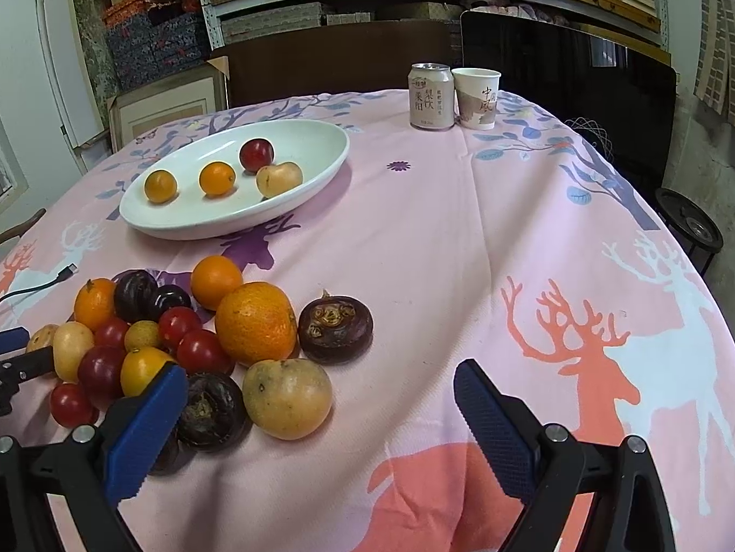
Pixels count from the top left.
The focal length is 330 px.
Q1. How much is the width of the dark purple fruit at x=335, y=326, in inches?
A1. 1.6

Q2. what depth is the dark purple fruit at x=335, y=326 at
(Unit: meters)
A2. 0.174

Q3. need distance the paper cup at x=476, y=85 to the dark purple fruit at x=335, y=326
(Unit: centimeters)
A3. 38.8

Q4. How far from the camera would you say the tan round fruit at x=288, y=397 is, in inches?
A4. 5.2

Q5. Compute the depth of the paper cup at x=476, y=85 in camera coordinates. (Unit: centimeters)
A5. 35.9

